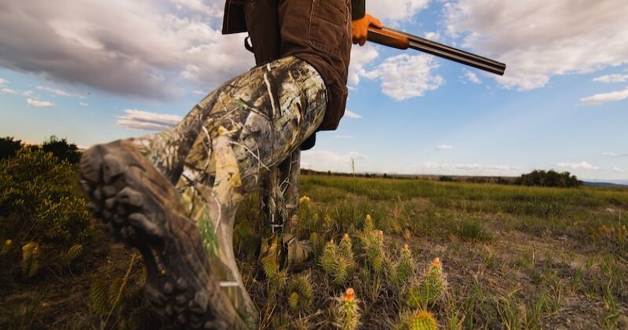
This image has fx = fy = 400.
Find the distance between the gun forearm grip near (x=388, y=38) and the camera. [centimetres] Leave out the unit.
179.5
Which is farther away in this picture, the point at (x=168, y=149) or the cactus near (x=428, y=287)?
cactus near (x=428, y=287)
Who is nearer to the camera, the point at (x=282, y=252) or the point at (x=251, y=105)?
point at (x=251, y=105)
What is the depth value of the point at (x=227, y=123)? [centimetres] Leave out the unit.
74.9
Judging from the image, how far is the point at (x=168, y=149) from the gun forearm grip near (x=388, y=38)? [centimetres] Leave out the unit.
135.3
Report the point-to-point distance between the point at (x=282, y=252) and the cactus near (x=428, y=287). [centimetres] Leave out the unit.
39.0
